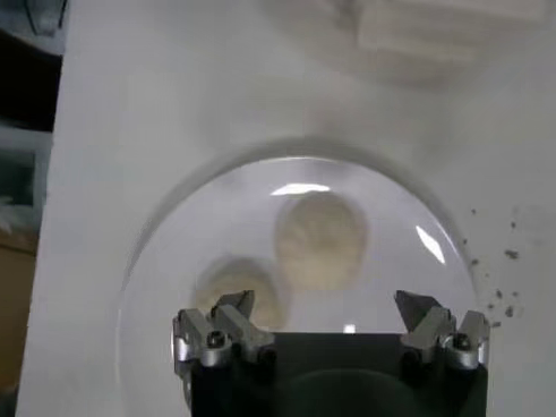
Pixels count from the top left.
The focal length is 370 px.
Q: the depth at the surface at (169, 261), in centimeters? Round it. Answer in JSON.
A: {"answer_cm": 33}
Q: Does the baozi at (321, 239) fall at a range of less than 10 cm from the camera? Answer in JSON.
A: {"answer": false}
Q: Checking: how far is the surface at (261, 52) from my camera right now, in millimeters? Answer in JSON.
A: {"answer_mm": 360}
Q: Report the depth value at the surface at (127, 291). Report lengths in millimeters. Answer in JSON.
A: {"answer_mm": 319}
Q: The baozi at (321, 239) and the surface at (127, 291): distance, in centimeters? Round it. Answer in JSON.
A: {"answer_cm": 17}
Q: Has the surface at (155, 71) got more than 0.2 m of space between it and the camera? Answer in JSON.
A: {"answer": true}
